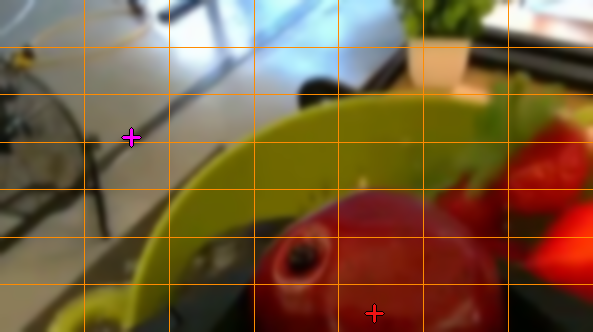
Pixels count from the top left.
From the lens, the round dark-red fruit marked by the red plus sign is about three inches away.
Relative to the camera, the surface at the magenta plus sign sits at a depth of seventy-six inches.
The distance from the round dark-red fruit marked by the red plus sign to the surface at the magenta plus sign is seventy-eight inches.
